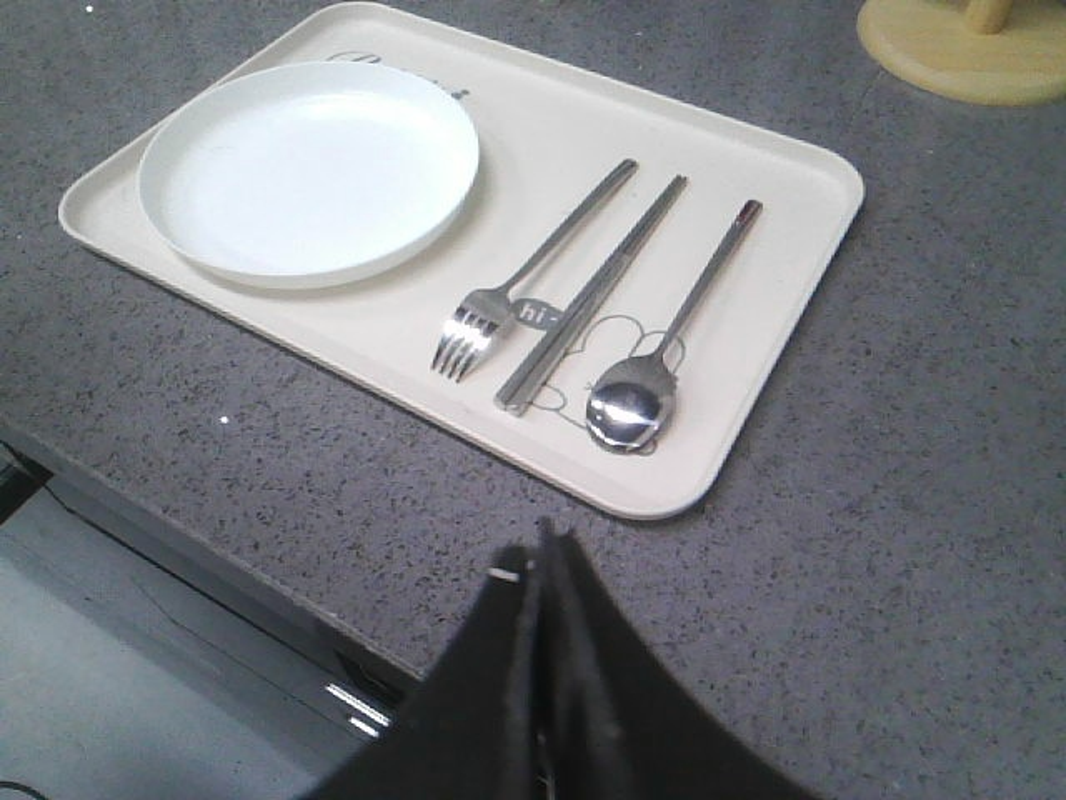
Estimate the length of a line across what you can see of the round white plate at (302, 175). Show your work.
Physical span ≈ 18.3 cm
Edges: (139, 175), (475, 175)
Apparent span = 475 − 139 = 336 px
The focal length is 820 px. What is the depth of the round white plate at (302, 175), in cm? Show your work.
Depth = focal length × physical span / apparent span = 820 × 18.3 / 336 = 44.7 cm
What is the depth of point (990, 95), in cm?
51.2
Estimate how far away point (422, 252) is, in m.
0.44
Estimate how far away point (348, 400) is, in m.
0.38
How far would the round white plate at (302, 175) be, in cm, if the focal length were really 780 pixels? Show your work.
Depth = focal length × physical span / apparent span = 780 × 18.3 / 336 = 42.5 cm
